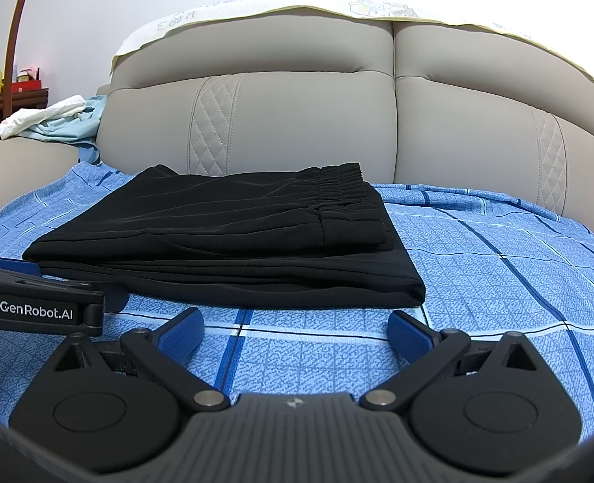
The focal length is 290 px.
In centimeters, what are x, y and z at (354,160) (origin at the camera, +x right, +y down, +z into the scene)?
(9.7, -13.6, 47.3)

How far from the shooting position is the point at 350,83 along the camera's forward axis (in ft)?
1.56

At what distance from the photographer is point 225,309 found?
163mm

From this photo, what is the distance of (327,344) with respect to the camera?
0.14 metres

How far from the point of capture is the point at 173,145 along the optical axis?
1.656ft

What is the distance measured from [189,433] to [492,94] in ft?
2.13

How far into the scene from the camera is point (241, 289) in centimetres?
16.6

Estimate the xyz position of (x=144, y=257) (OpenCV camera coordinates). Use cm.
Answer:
(-10.4, 1.1, 18.2)

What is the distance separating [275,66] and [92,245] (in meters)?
0.48

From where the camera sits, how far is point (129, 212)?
27.2 cm

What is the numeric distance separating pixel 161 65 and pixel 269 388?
0.68 meters

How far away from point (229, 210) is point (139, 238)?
0.285 ft

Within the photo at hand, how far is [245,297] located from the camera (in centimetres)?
16.5

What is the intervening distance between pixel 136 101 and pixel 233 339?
0.63 metres

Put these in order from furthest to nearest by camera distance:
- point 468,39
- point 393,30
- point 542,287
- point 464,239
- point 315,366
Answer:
1. point 393,30
2. point 468,39
3. point 464,239
4. point 542,287
5. point 315,366

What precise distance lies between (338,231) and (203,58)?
1.750 feet

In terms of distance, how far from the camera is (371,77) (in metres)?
0.48

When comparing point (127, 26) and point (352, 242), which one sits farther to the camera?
point (127, 26)

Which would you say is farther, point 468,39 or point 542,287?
point 468,39

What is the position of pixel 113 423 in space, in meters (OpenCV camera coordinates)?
(-0.036, 0.036, 0.041)

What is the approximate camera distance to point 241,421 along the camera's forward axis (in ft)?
0.16

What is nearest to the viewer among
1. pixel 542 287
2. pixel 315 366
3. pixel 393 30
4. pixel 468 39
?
pixel 315 366
